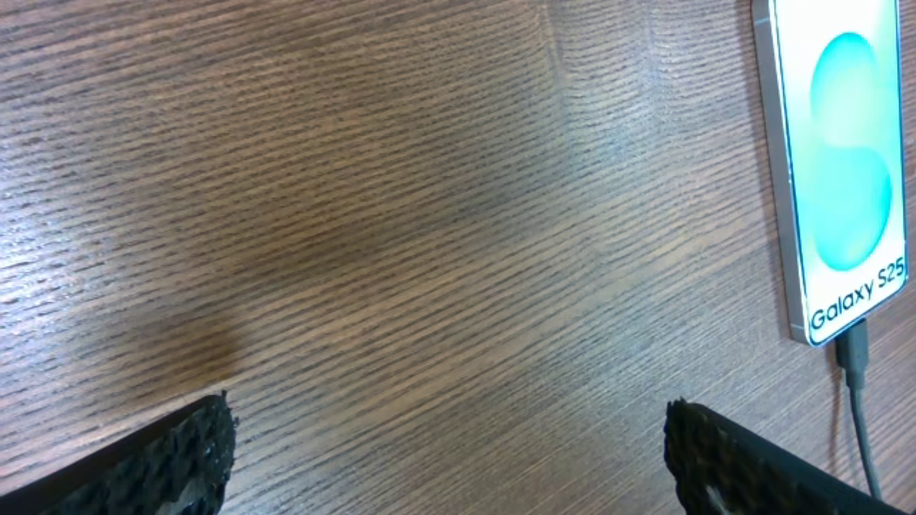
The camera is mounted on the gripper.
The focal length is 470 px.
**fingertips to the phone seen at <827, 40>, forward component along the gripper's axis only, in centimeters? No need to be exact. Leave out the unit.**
12

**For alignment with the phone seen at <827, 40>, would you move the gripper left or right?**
right

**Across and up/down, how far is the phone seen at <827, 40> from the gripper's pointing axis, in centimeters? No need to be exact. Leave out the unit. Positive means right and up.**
14, 7

